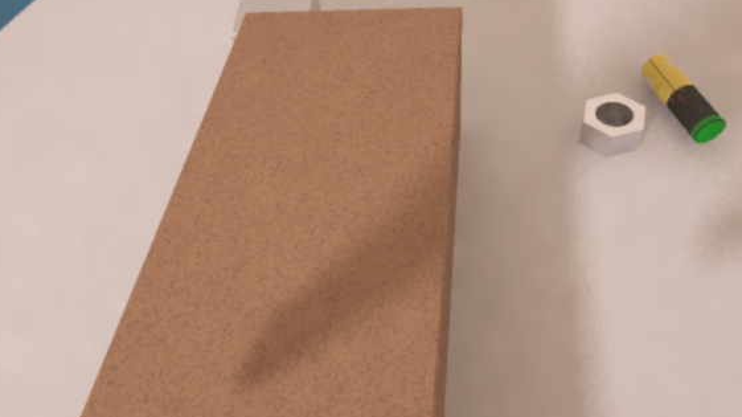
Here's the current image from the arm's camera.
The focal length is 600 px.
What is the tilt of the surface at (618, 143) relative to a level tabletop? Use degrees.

90°

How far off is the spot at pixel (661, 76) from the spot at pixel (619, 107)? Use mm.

29 mm

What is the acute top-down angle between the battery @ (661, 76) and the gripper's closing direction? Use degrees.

76°

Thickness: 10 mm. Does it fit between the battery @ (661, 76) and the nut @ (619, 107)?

Yes

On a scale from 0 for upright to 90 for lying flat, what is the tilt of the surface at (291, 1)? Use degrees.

90°

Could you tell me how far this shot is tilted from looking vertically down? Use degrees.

40°

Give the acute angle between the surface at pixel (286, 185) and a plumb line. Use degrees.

90°

